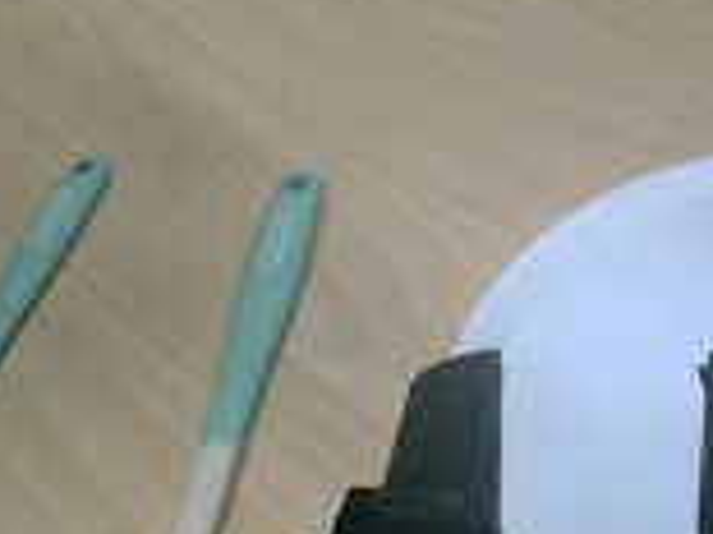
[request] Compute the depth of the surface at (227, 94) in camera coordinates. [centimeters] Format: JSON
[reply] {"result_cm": 37.5}
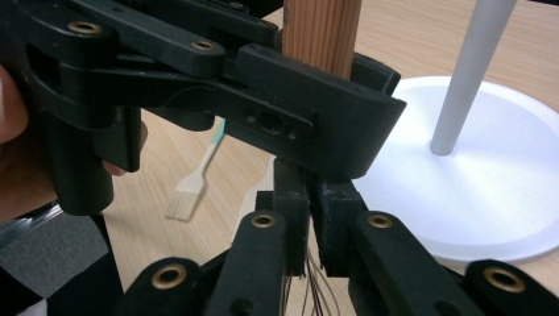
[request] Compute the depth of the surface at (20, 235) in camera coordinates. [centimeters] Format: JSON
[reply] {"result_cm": 121.6}
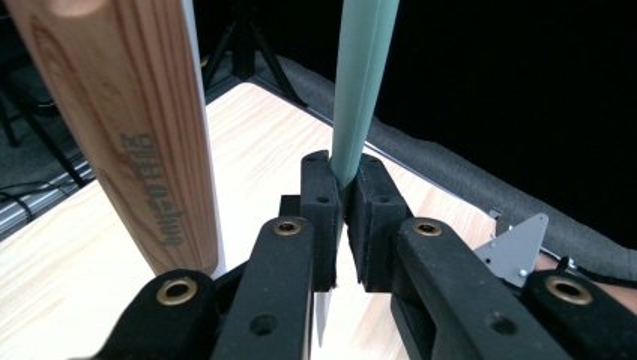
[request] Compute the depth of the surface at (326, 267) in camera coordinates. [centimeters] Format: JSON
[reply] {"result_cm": 8.6}
